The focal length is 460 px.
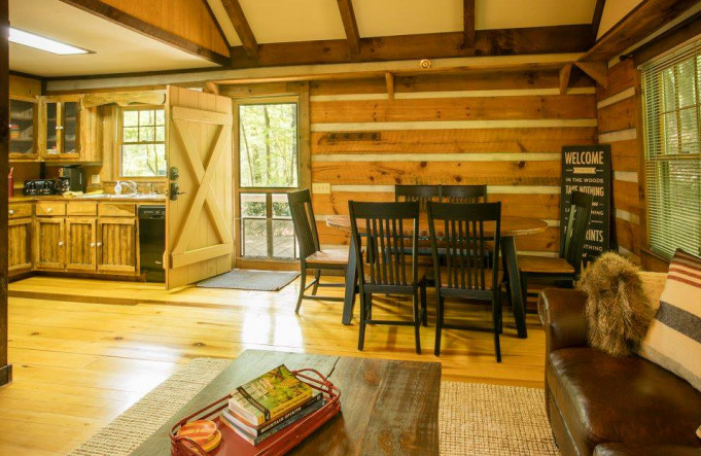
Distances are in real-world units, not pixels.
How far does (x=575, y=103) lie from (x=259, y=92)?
3515 millimetres

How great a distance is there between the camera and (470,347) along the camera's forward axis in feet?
10.4

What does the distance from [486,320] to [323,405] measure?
2.61 metres

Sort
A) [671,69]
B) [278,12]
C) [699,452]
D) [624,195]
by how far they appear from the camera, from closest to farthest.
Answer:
[699,452] < [671,69] < [624,195] < [278,12]

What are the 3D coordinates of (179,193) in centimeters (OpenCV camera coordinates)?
(-179, -36, 489)

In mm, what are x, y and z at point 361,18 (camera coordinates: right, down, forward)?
(125, -2202, 4836)

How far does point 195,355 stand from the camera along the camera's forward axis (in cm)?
311

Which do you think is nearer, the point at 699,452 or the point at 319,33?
the point at 699,452

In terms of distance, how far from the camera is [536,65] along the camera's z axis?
14.5ft

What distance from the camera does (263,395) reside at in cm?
139

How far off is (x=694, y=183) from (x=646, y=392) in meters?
1.99

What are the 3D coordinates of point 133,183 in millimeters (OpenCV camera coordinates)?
(-2701, -549, 5841)

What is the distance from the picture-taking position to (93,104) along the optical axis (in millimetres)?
5831

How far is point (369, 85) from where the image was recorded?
515 cm

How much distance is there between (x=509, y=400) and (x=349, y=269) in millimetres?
1560

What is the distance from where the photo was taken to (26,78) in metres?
6.00

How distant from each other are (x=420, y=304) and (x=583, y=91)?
278 cm

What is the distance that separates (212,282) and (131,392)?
8.39 feet

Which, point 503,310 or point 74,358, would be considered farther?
point 503,310

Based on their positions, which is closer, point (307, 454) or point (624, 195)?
point (307, 454)

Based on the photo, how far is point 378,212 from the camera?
2989mm

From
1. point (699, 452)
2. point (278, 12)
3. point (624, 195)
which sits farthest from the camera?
point (278, 12)

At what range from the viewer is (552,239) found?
4.76m
